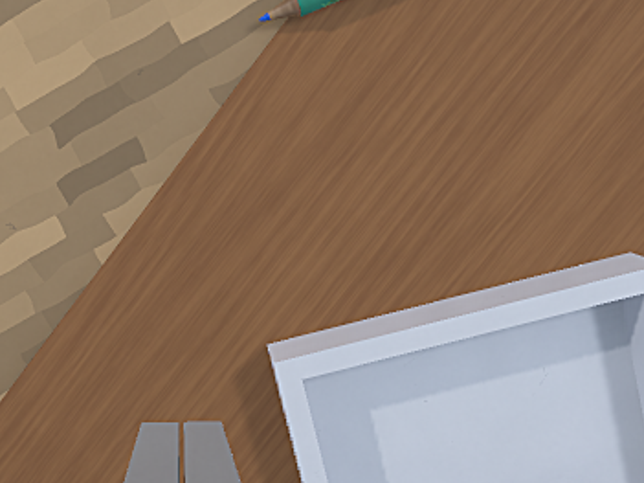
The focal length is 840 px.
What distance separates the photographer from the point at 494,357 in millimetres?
306

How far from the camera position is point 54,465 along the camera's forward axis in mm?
290

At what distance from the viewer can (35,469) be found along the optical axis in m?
0.289

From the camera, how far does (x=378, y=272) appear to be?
29.7 centimetres

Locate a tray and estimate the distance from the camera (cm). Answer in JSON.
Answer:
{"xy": [496, 445], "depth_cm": 31.2}

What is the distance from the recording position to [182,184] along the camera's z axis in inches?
11.05

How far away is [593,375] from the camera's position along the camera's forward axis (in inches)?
12.32

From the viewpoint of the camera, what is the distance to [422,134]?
0.956 ft

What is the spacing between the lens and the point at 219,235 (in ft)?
0.937
